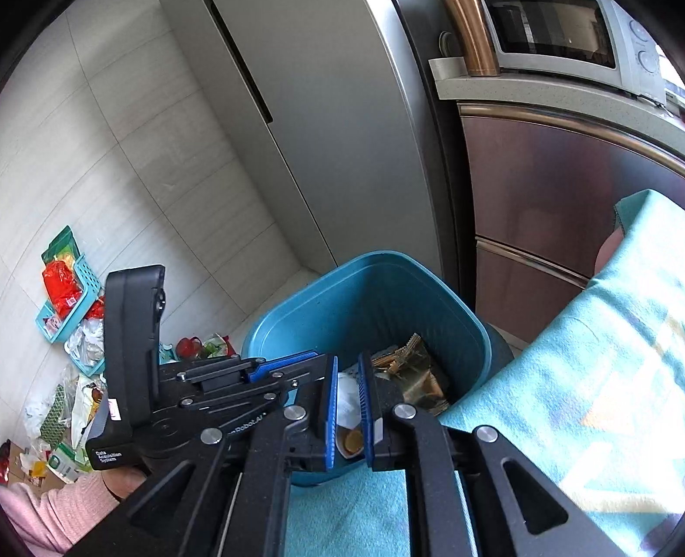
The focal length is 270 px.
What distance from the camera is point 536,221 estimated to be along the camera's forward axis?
1.407 feet

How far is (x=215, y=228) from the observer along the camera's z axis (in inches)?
44.35

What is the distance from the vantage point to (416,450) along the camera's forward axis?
5.9cm

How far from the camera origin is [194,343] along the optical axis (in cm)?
116.8

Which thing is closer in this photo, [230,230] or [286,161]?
[286,161]

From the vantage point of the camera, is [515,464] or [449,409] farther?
[449,409]

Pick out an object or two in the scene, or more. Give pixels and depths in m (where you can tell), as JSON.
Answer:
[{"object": "grey refrigerator", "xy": [324, 138], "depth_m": 0.602}, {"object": "brown-fronted cabinet", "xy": [560, 203], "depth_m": 0.358}, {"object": "microwave", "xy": [560, 33]}, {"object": "pink sleeve", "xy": [46, 512]}, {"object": "turquoise basket", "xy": [77, 299]}]

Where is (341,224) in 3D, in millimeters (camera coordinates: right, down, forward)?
(-4, -175, 849)

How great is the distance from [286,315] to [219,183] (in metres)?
1.034

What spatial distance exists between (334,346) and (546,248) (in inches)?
19.02

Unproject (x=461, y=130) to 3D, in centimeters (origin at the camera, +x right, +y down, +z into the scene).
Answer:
(24.8, -31.8, 46.4)

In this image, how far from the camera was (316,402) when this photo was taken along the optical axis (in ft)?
0.285

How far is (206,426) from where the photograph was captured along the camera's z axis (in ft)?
0.324

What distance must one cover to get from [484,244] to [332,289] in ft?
1.515

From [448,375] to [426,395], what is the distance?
0.113ft

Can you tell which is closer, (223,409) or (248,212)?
(223,409)

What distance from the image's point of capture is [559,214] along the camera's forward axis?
0.375 meters

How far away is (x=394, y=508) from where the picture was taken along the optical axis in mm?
82
